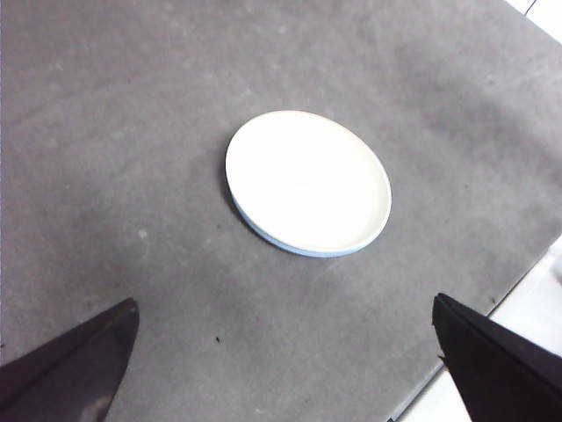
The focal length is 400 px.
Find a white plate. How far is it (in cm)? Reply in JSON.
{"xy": [309, 185], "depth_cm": 49.2}
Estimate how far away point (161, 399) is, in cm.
34.7
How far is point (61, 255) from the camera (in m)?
0.392
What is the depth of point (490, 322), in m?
0.101
